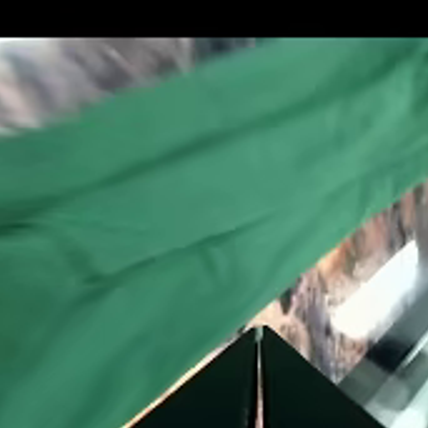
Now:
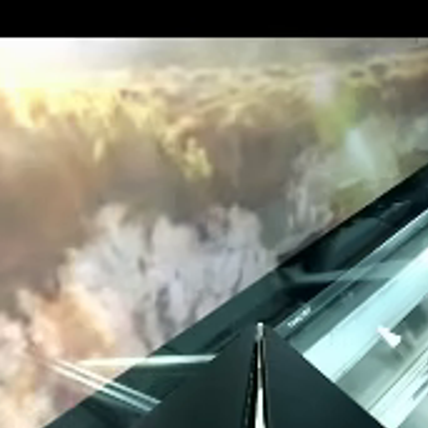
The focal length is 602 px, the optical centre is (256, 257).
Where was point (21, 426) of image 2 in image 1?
out of view
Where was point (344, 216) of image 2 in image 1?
[363, 354]
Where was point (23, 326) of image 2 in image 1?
out of view
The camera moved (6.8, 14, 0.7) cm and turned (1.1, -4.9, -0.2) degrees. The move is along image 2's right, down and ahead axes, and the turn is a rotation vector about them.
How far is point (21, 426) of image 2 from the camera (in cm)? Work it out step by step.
Same point in image 1: out of view, so can't triangulate
Estimated depth ≈ 36.3 cm
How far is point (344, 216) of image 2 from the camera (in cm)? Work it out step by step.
Same point in image 1: (363, 354)
Lens distortion: small
Without the rotation = (363, 354) rotated by (-1.1, 4.9, 0.2) degrees = (417, 368)
Disparity in y = 368 - 216 = 152 px
Pixels from centre = 368 - 257 = 111 px
Depth = (focal length × move down - pixels from centre × move ahead) / disparity = (602 × 14 - 111 × 0.7) / 152 = (8428 - 77.7) / 152 = 8350.3 / 152 = 54.9 cm
